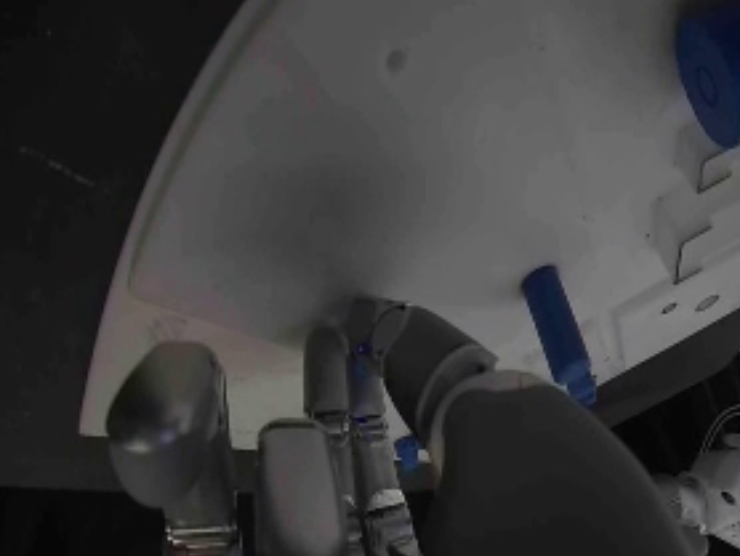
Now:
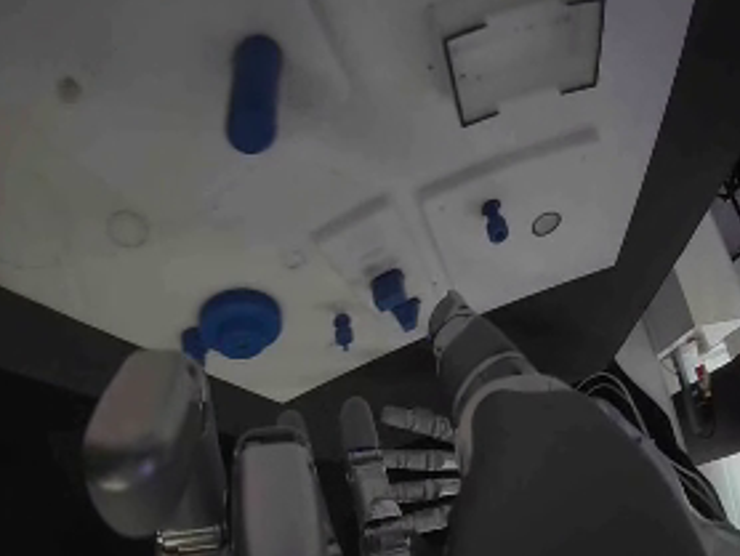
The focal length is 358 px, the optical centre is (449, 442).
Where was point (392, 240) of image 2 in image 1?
[588, 344]
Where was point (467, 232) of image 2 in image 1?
[645, 325]
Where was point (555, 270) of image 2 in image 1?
[703, 322]
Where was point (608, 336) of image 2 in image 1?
[735, 342]
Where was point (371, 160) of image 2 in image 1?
[587, 302]
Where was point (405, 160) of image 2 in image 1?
[613, 295]
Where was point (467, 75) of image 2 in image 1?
[687, 254]
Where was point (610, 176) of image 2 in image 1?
out of view
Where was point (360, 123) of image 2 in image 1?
[588, 282]
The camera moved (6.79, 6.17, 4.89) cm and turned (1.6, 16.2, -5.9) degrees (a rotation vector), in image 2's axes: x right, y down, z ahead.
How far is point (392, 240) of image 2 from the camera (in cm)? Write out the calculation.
Same point in image 1: (588, 344)
Lens distortion: too large to triangulate
Depth by eye ≈ 21.5 cm
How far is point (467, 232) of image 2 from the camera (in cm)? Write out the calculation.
Same point in image 1: (645, 325)
Lens distortion: too large to triangulate
Depth by eye ≈ 22.5 cm
